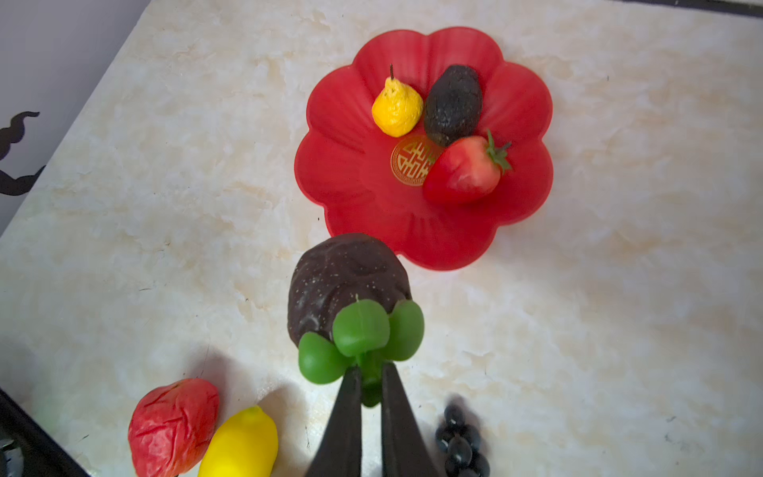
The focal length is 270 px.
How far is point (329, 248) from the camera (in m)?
0.116
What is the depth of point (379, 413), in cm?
26.1
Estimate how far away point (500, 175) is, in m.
0.259
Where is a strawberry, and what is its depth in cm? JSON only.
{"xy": [465, 174], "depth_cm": 24.9}
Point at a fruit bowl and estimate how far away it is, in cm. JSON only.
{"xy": [361, 171], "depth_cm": 32.0}
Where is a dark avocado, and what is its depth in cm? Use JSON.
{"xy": [454, 100], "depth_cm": 26.1}
